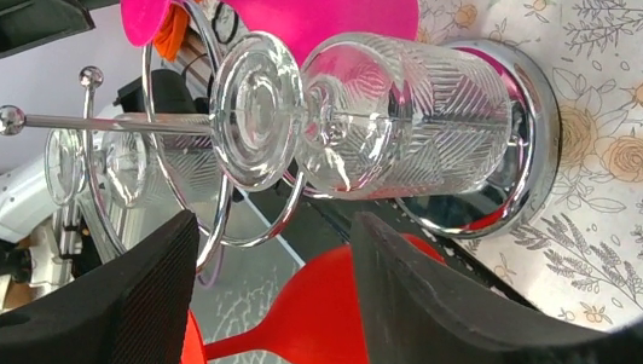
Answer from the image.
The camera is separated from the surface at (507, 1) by thirty-seven centimetres.
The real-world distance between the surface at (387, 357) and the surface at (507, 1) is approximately thirty-three centimetres.
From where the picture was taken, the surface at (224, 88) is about twenty centimetres away.
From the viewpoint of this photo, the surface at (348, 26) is thirty-one centimetres away.
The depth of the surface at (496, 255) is thirty-nine centimetres.
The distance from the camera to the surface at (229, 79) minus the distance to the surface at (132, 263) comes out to ten centimetres.
